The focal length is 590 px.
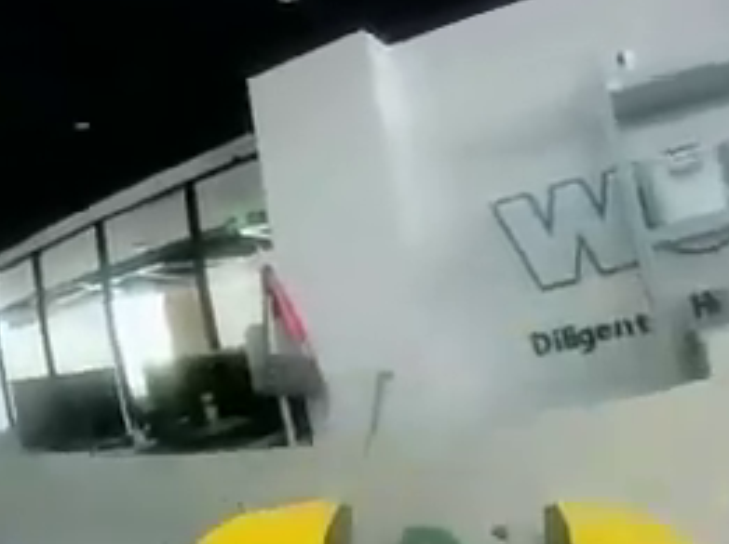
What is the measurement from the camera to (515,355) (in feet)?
8.579

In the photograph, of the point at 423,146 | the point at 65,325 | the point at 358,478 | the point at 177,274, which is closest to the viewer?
the point at 358,478

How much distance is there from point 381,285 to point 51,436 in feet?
5.810

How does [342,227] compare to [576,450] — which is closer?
[576,450]

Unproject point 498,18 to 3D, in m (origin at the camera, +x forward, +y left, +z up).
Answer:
(2.635, -0.634, 1.236)

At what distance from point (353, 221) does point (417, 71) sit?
2.738 ft

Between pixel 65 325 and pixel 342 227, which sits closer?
pixel 342 227

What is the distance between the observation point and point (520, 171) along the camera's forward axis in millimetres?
2598

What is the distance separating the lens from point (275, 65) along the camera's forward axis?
10.069 ft

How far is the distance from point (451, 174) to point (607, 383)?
1211 mm

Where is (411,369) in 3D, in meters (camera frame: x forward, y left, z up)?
(2.612, -0.207, -0.437)

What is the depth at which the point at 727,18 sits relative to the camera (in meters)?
2.119

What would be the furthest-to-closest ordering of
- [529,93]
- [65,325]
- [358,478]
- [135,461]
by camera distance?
[65,325] > [529,93] > [135,461] > [358,478]

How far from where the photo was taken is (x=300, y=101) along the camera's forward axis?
2893 millimetres

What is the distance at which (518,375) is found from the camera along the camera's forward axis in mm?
2605

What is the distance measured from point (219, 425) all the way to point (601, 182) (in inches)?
110.14

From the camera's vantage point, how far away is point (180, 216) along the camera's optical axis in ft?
13.662

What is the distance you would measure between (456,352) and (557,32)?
158.4cm

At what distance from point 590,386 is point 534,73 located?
146.2 cm

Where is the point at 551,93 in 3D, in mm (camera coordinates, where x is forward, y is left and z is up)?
(2526, -849, 818)

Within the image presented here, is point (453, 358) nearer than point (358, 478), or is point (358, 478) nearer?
point (358, 478)

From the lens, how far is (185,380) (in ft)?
12.997

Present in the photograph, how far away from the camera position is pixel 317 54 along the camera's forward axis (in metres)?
2.859
